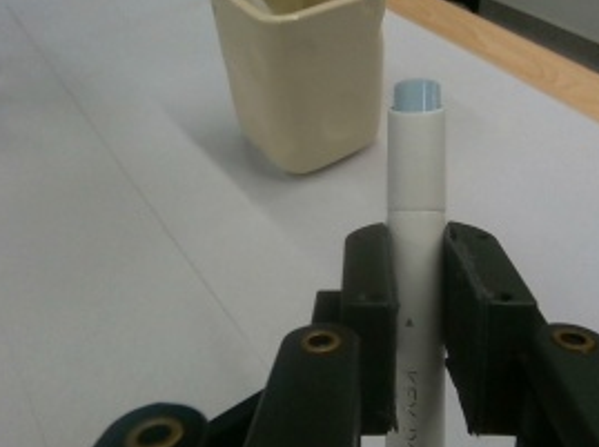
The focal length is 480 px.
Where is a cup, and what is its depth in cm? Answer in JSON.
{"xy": [297, 65], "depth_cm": 25.0}
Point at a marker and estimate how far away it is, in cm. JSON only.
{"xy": [415, 183], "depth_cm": 9.0}
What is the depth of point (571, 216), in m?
0.295
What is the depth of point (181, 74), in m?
0.397
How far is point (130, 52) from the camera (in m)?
0.418
